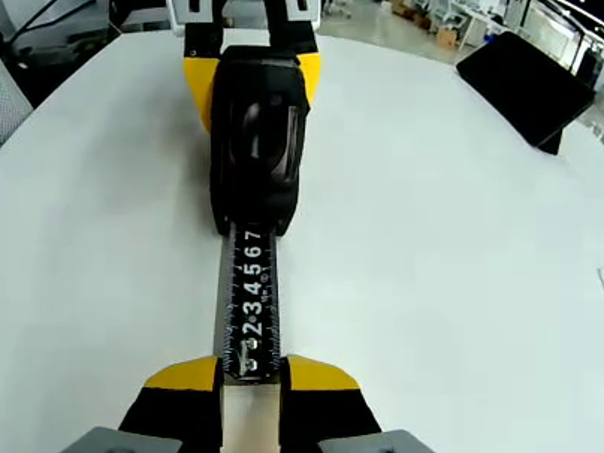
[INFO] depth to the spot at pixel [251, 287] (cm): 13.9
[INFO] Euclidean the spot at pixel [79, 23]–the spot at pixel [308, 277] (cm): 117.7
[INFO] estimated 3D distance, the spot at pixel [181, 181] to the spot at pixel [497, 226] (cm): 26.0
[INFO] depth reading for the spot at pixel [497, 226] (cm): 23.9
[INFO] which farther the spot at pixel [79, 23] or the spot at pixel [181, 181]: spot at pixel [79, 23]
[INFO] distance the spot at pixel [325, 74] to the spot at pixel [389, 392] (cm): 37.4
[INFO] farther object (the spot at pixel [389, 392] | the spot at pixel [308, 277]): spot at pixel [308, 277]
